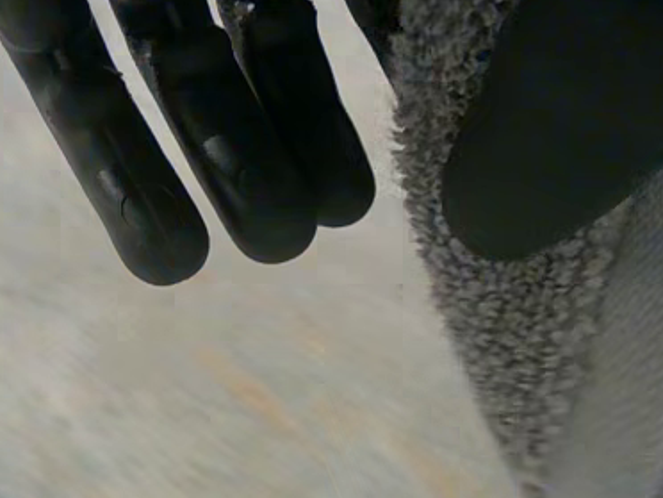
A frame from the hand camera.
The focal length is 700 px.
Relative to the camera, pixel (8, 325) sits at a depth of 63 cm.
Looking through the camera, pixel (351, 341) is about 54 cm away.
From where the picture was taken, pixel (22, 463) is about 58 cm away.
The estimated depth of pixel (200, 411) from the camera is 56 cm.
The distance from pixel (351, 341) to pixel (22, 463) is 30 cm.
By my estimate, pixel (323, 254) is 57 cm from the camera.
A straight line from pixel (200, 411) to pixel (8, 325) would be 21 cm long.
